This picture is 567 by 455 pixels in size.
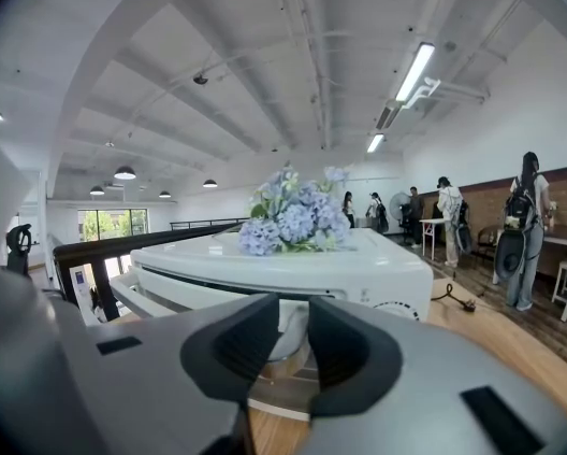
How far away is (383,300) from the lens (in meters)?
0.106

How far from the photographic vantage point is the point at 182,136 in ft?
14.017

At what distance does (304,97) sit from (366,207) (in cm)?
382.4

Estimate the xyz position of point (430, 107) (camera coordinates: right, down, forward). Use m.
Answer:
(3.088, -2.545, 2.093)

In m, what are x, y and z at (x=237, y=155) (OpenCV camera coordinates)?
(-1.839, -2.805, 5.949)

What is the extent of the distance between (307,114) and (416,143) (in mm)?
3391

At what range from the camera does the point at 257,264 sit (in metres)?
0.152

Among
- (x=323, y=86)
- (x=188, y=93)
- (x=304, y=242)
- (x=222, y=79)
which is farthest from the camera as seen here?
(x=188, y=93)

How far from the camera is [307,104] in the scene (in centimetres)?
319.2

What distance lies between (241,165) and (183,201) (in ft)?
10.146

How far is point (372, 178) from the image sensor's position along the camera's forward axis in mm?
4811

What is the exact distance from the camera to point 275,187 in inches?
7.07

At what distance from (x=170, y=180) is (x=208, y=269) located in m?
8.500

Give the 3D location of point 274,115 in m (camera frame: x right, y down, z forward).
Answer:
(-0.289, -2.916, 3.695)

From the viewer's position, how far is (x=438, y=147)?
2.621 metres

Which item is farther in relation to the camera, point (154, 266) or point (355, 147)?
point (355, 147)

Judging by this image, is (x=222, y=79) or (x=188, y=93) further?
(x=188, y=93)

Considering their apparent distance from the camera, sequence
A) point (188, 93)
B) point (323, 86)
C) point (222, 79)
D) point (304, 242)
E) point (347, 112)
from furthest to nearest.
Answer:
point (347, 112)
point (188, 93)
point (323, 86)
point (222, 79)
point (304, 242)

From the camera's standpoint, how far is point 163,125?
3561 mm

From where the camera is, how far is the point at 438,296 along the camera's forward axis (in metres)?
0.401

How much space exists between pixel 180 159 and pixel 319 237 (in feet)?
24.176

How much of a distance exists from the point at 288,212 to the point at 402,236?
6.209 meters

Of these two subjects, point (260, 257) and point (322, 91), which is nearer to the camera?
point (260, 257)
